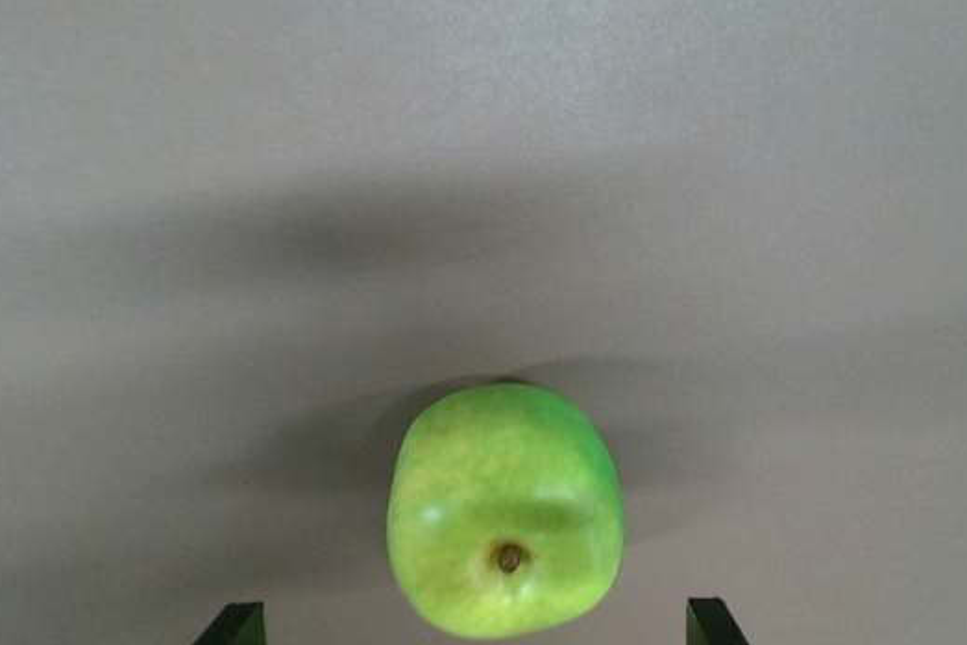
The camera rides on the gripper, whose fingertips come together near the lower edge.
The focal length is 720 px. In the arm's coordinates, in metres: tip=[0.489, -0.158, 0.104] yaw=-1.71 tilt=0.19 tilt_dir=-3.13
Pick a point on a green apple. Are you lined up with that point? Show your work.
Green apple: at (505, 503)
Spot straight below the gripper: (480, 498)
Offset right in the image ≈ 0.007 m
Offset up in the image ≈ -0.001 m
Image right, in the arm's axes = (cos(yaw), sin(yaw)) = (cos(-1.71), sin(-1.71)) = (-0.139, -0.990)
Image up, in the arm's axes = (-sin(yaw), cos(yaw)) = (0.990, -0.139)
Move = offset right × image right + offset up × image up = 0.007 × (-0.139, -0.990) + (-0.001) × (0.990, -0.139) = (-0.002, -0.007) m
Goal = tip + move = (0.489, -0.158) + (-0.002, -0.007) = (0.487, -0.165) m
Distance to move = √((-0.002)² + (-0.007)²) = 0.007 m
Lined up (within 0.02 m)? 0.007 < 0.02, so yes
